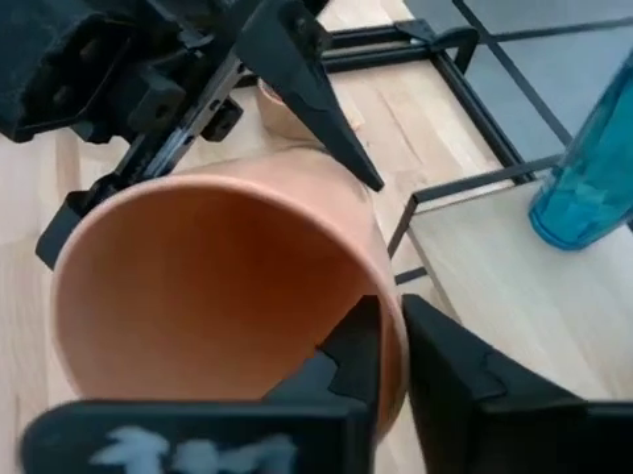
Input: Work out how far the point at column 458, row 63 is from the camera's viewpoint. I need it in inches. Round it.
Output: 27 in
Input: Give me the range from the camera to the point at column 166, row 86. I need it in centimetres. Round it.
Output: 17 cm
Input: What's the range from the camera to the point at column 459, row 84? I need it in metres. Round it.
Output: 0.64 m
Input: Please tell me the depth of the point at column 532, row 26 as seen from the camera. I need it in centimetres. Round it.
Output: 227 cm
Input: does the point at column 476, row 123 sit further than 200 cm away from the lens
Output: nope
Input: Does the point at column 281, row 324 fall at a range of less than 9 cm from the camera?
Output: nope
